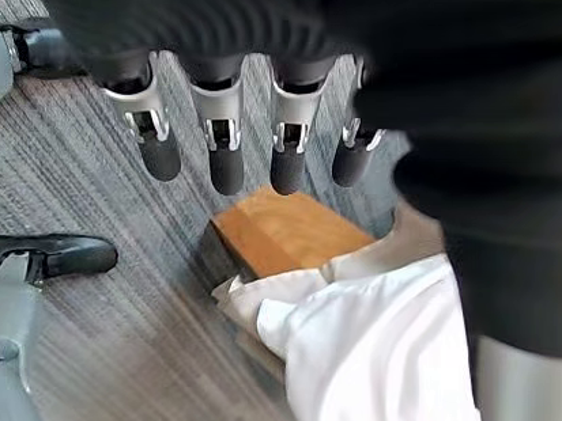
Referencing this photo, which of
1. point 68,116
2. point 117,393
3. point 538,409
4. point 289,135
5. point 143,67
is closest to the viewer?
point 538,409

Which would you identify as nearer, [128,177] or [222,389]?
[128,177]

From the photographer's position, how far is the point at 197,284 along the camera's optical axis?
2.581ft

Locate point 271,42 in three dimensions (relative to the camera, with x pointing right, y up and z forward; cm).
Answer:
(-0.2, 2.9, 7.9)

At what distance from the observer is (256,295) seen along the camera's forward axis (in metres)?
0.554

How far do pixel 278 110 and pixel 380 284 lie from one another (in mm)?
280

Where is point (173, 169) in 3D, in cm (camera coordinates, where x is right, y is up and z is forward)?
(-4.4, 1.7, 17.3)

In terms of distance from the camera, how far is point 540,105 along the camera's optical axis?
0.050 metres

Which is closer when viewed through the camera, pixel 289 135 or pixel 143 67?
pixel 143 67

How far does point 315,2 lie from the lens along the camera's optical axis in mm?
65

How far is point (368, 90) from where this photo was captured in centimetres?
6.9

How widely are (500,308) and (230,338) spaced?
0.855 metres

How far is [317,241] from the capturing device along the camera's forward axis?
588mm

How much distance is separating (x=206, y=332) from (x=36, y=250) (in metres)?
0.355

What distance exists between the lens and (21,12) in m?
0.550

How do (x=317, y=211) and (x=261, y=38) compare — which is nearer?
(x=261, y=38)

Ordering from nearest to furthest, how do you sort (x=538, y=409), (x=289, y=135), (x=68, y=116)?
(x=538, y=409)
(x=289, y=135)
(x=68, y=116)

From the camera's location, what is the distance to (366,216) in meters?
0.913

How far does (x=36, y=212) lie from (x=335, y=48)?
0.670 m

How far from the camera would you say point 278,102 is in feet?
0.520

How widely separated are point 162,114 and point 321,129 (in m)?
0.656

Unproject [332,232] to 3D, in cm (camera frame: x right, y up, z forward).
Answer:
(7.1, -3.2, 59.3)

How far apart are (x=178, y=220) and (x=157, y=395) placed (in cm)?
39.2
